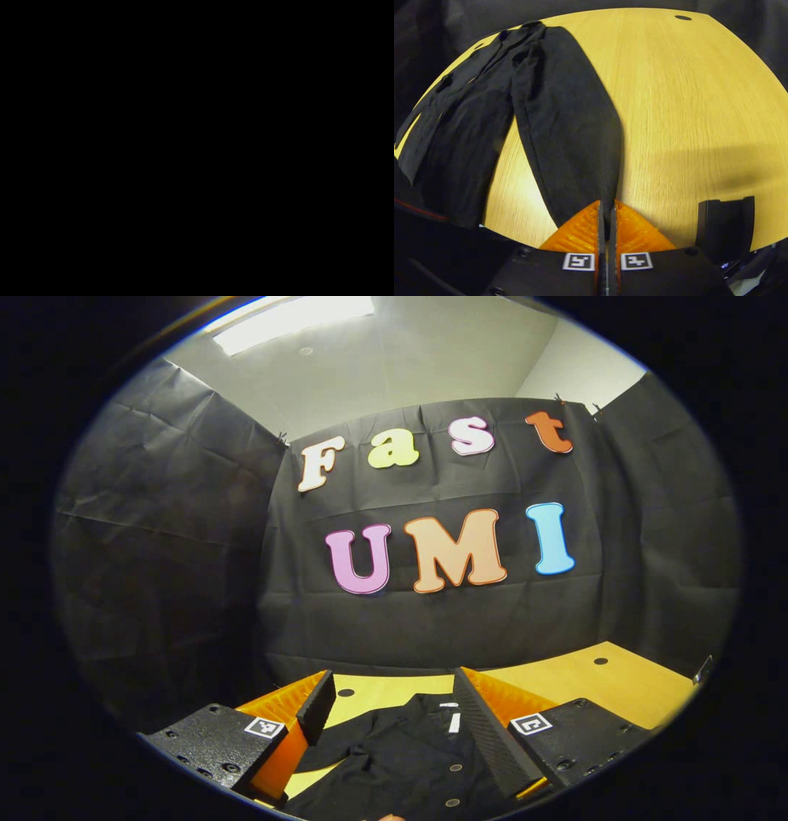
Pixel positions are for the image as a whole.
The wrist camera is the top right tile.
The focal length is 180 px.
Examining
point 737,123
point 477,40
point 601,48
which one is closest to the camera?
point 737,123

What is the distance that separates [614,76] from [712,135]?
0.572ft

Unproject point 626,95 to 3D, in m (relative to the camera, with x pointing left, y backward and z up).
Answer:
(-0.048, -0.236, 0.084)

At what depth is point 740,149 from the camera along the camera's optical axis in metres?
0.160

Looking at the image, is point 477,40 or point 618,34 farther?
point 477,40

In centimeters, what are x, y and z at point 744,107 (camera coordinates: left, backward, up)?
(-22.3, -18.5, 6.8)

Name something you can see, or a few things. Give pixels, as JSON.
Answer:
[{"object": "table", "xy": [695, 98]}]

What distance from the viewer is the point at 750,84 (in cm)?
20.2

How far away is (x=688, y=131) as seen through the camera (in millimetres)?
189

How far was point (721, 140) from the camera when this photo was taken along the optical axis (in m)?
0.173

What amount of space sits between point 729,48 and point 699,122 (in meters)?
0.302

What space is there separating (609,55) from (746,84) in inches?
10.27

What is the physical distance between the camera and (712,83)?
218 mm

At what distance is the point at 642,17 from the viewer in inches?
15.87

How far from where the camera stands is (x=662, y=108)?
0.699ft

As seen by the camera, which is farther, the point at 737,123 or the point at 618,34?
the point at 618,34

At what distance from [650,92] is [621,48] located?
0.528ft

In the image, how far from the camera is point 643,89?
0.771ft
